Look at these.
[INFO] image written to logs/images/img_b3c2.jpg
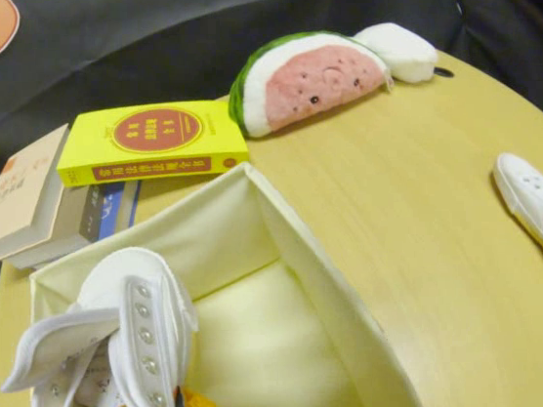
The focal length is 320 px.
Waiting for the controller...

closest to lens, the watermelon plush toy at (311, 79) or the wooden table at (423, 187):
The wooden table.
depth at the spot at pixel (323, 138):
48.2 centimetres.
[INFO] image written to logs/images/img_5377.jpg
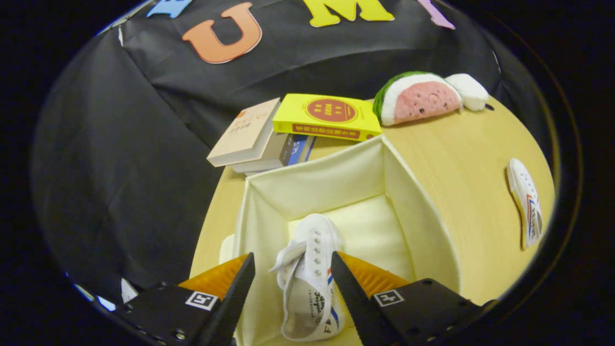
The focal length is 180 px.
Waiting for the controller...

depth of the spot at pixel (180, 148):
67.1 centimetres.
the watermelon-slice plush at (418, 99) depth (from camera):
35.4 centimetres.
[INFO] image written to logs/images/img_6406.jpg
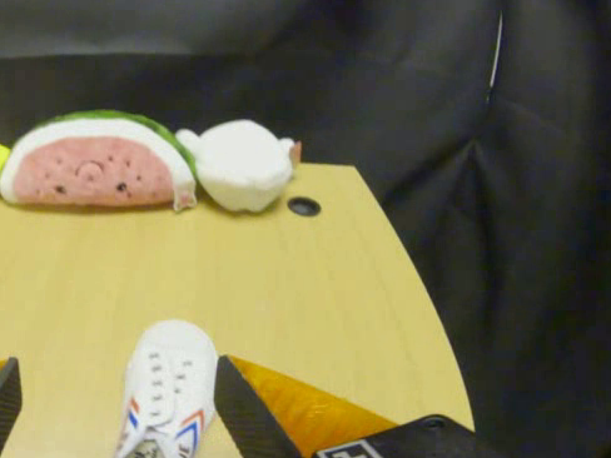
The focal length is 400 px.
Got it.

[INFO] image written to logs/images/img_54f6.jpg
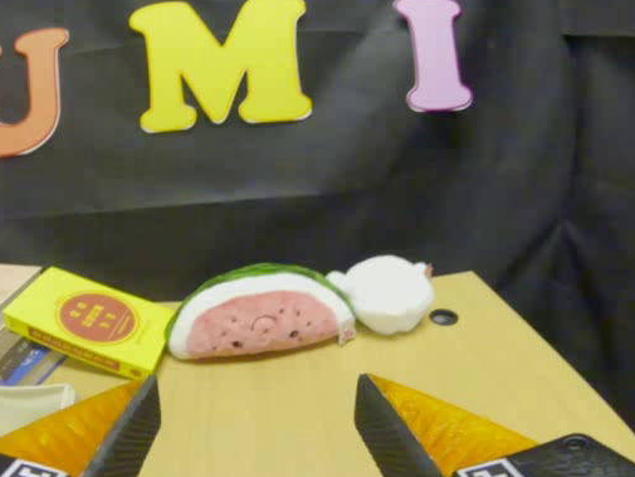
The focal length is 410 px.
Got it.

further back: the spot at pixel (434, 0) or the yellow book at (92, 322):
The spot at pixel (434, 0).
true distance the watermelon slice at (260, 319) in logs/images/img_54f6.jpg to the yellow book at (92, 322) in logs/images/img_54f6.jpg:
27.2 centimetres.
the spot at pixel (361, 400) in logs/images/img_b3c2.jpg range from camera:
21.6 centimetres.
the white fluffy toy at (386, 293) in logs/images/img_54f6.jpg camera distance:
64.1 centimetres.
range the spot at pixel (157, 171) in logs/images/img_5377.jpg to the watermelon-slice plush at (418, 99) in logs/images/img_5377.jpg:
97.4 centimetres.
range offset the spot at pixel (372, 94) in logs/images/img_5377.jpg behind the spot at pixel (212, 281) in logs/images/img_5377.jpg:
56.7 centimetres.
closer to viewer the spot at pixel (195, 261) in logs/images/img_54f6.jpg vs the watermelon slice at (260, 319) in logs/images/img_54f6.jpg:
The watermelon slice at (260, 319) in logs/images/img_54f6.jpg.
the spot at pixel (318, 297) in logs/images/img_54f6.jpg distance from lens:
62.6 centimetres.
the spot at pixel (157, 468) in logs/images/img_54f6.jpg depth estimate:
39.2 centimetres.
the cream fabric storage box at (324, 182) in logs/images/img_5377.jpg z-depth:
24.7 centimetres.
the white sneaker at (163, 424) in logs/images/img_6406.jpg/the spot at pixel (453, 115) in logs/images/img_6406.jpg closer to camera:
The white sneaker at (163, 424) in logs/images/img_6406.jpg.
